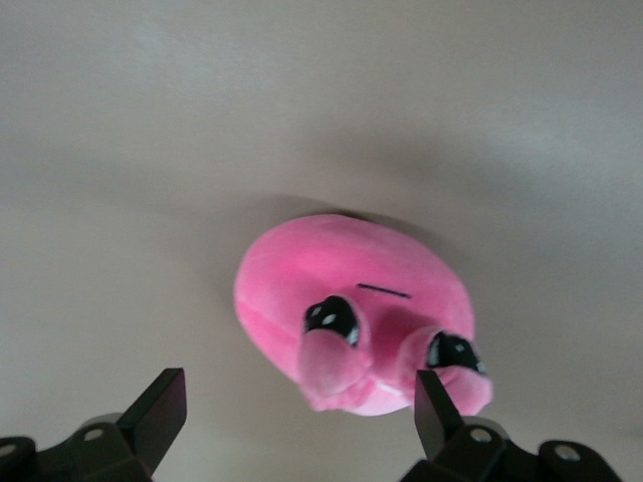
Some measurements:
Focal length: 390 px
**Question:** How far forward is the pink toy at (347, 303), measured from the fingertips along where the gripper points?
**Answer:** Around 5.7 cm forward.

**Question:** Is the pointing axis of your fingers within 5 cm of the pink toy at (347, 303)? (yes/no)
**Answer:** Yes

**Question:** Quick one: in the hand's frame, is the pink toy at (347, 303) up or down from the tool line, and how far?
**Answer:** Shift 2.5 cm up.

